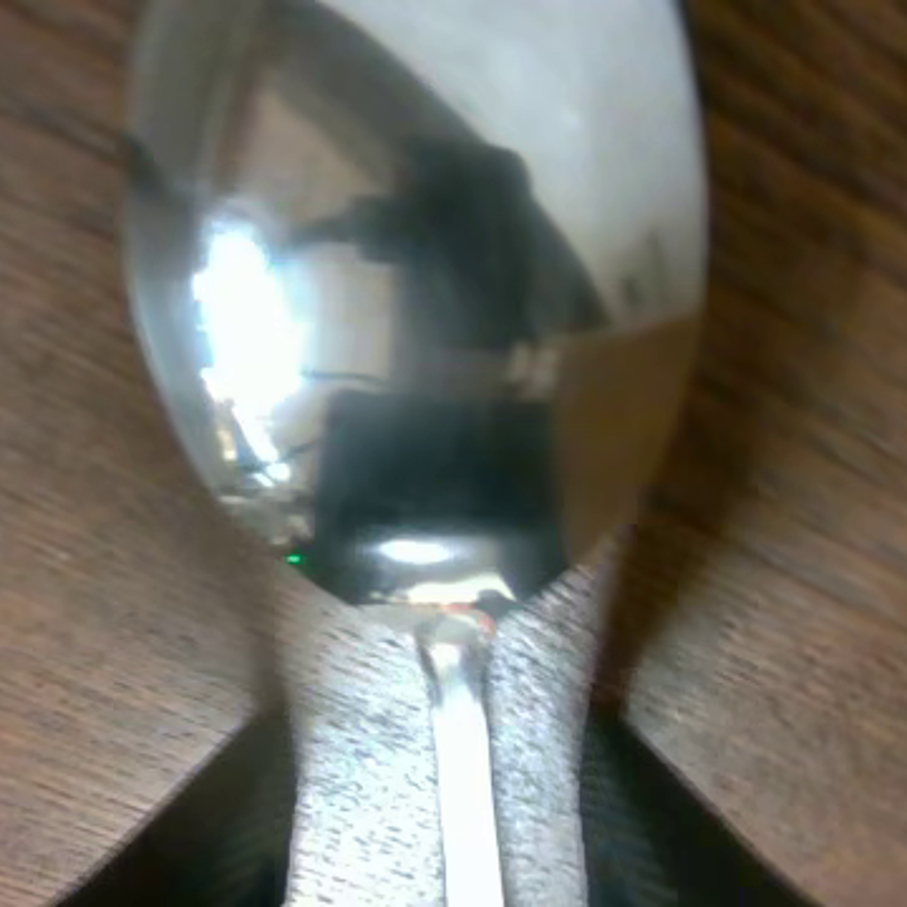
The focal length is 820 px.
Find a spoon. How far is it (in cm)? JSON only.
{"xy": [416, 165], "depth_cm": 5.3}
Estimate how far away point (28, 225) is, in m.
0.069
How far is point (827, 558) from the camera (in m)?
0.083
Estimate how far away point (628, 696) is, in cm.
9.3
